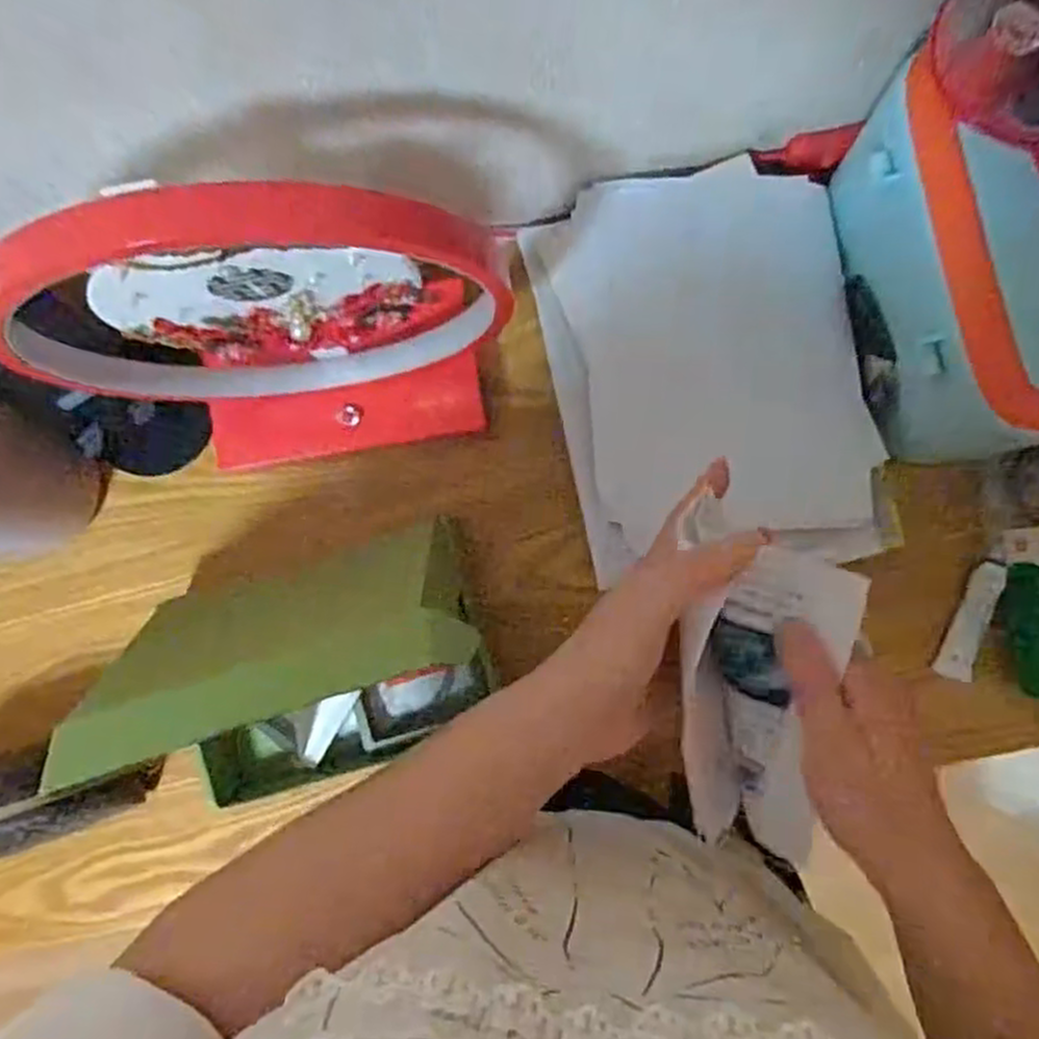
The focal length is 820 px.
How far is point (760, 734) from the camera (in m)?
0.35
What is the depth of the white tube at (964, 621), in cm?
52.5
